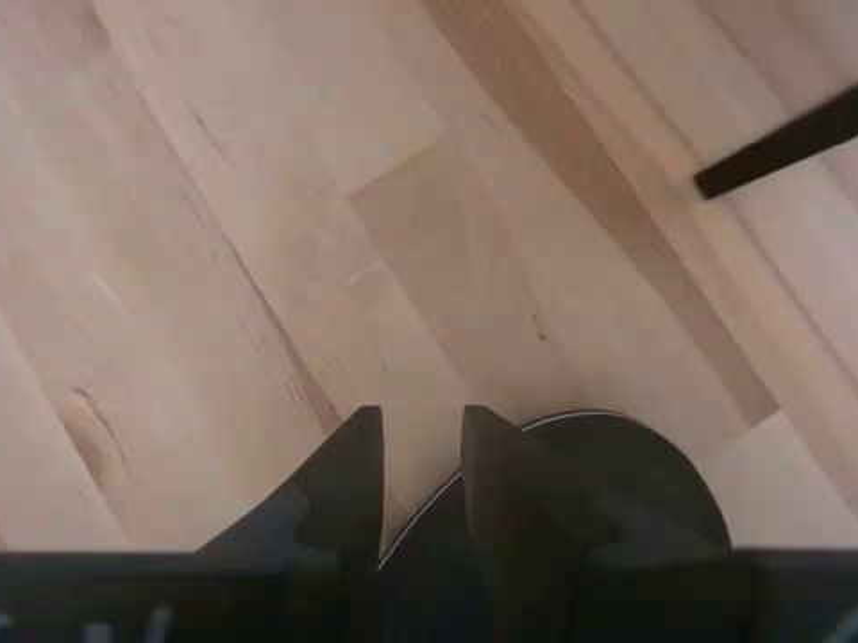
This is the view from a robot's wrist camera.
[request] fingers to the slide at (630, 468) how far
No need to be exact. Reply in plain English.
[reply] Distance from the claw tips to the slide at (630, 468) is estimated at 111 mm.
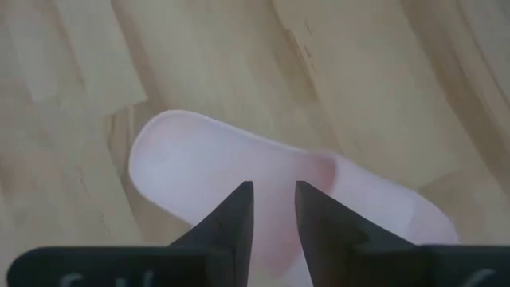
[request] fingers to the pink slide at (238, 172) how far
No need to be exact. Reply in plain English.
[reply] Distance from the claw tips to the pink slide at (238, 172) is estimated at 115 mm.
